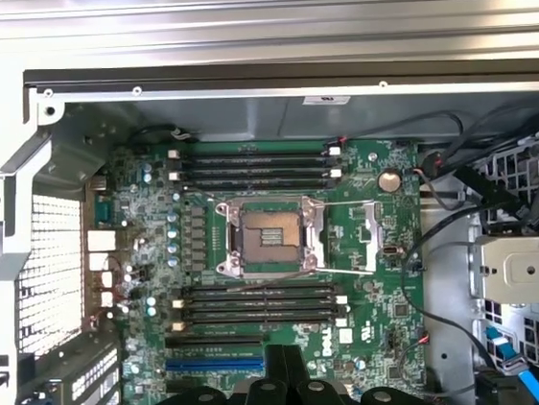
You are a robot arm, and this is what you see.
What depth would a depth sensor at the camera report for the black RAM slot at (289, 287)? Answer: 353 millimeters
